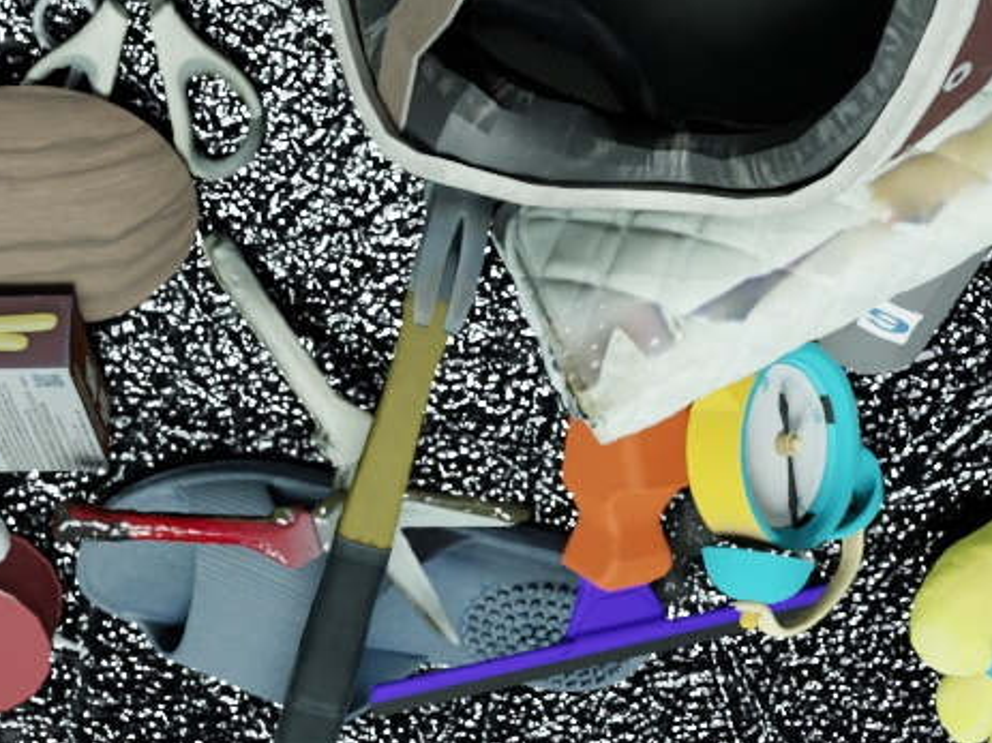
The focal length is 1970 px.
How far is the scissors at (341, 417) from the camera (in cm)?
80.1
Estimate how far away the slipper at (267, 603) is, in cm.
86.0
